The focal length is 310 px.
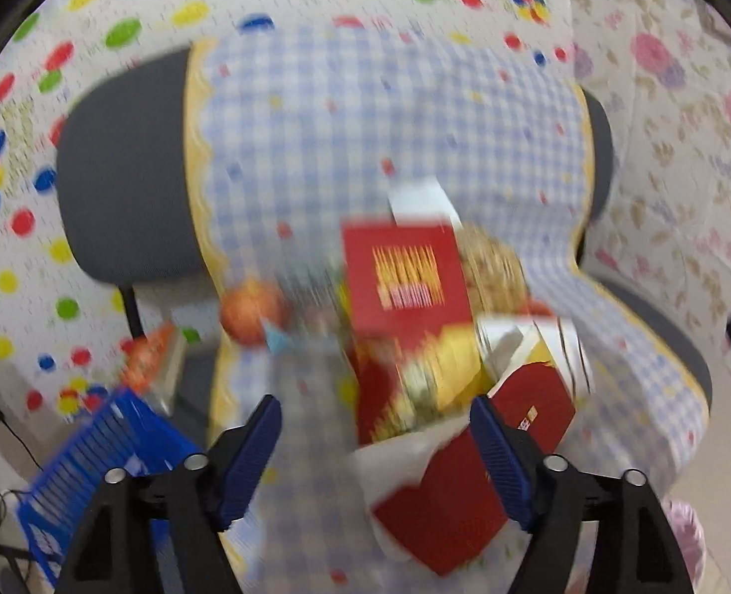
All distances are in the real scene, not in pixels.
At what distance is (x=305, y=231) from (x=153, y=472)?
10.89 inches

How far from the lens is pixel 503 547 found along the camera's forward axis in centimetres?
13.3

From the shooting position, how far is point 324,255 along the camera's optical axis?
33.8cm

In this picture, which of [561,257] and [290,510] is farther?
[561,257]

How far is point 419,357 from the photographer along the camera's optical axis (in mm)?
181

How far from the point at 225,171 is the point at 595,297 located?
0.535 meters

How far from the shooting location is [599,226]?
0.594m

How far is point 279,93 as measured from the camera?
25.1 centimetres

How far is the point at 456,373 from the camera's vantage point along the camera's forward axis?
179mm

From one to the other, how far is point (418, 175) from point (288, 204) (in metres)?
0.145

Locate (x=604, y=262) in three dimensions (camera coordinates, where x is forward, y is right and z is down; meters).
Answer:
(0.605, 0.604, -0.102)

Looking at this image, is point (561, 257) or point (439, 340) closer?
point (439, 340)

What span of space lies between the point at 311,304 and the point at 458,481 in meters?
0.282

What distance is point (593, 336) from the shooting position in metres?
0.319

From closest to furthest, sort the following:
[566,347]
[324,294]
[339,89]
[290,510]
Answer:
[290,510], [566,347], [339,89], [324,294]

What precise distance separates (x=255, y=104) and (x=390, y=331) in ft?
0.843

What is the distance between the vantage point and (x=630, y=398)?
0.228 m

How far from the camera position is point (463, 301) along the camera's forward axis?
19.6 cm

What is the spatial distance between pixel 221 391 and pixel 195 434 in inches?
2.11

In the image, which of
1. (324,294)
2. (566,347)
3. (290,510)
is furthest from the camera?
(324,294)

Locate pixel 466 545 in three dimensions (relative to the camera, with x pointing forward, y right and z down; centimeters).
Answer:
(11.2, 5.1, 12.6)

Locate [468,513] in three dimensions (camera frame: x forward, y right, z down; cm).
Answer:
(11.7, 5.1, 10.6)

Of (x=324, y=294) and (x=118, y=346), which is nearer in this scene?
(x=324, y=294)
